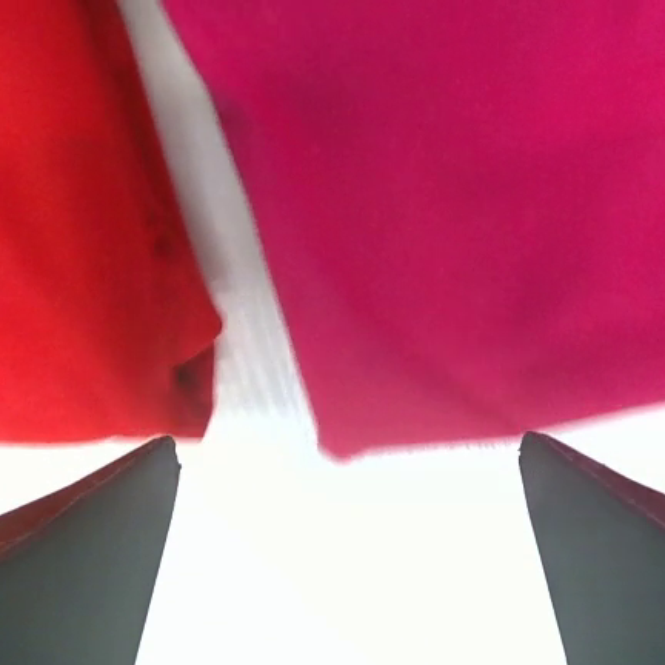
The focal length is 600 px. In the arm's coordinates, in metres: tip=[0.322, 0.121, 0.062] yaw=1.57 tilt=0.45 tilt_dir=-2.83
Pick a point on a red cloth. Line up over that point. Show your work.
Red cloth: pixel (34, 304)
Where the gripper would land: (363, 393)
Error right in the image ~ -0.082 m
Error up in the image ~ 0.032 m
Image right, in the arm's axes = (cos(yaw), sin(yaw)) = (cos(1.57), sin(1.57)) = (0.001, 1.000)
Image up, in the arm's axes = (-sin(yaw), cos(yaw)) = (-1.000, 0.001)
Move = error right * image right + error up * image up = -0.082 * (0.001, 1.000) + 0.032 * (-1.000, 0.001) = (-0.032, -0.082) m
New position = tip + move = (0.322, 0.121) + (-0.032, -0.082) = (0.290, 0.039) m
Length of the move = sqrt((-0.032)**2 + (-0.082)**2) = 0.088 m
Lined up to begin with (within 0.02 m)? 0.088 >= 0.02, so no
